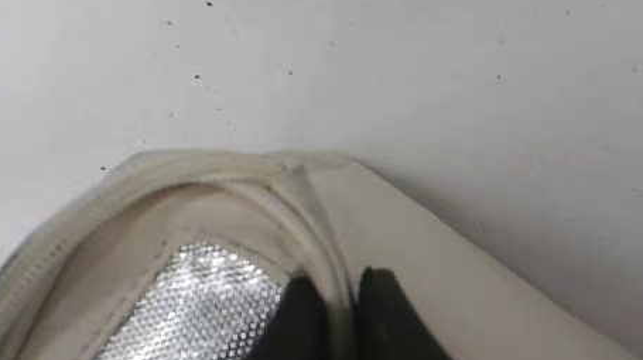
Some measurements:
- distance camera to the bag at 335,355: 10.1 cm.
